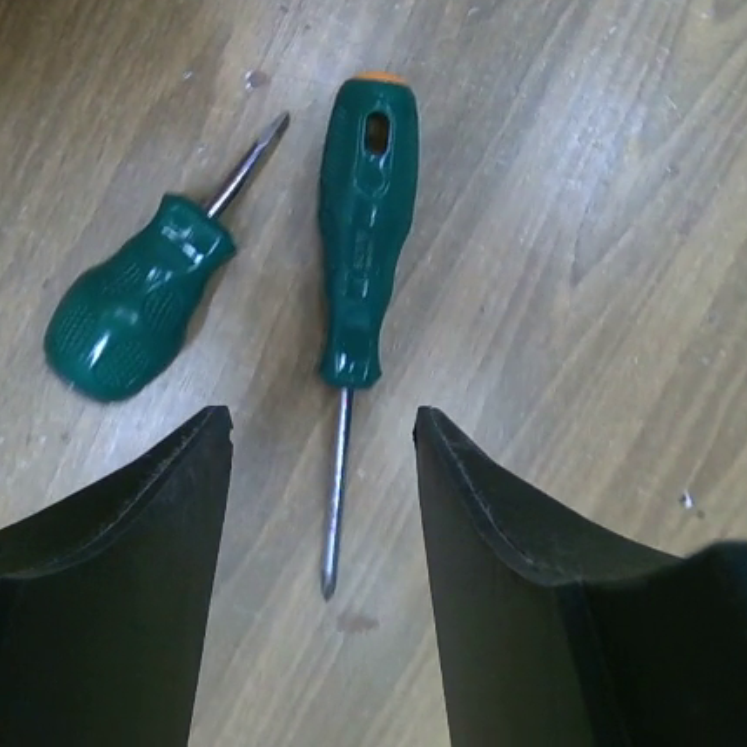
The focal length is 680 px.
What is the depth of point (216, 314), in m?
0.208
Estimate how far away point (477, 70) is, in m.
0.203
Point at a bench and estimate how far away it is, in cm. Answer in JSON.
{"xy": [693, 225], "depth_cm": 21.4}
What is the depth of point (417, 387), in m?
0.216
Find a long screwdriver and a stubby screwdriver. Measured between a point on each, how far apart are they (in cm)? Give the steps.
Long screwdriver: pixel (363, 242), depth ≈ 18.6 cm
Stubby screwdriver: pixel (136, 303), depth ≈ 17.7 cm
Gap in the image plane ≈ 6.1 cm
Depth gap = 18.6 - 17.7 = 0.9 cm
Straight-line distance = √(gap in the image plane² + depth gap²) = √(6.1² + 0.9²) = 6.2 cm
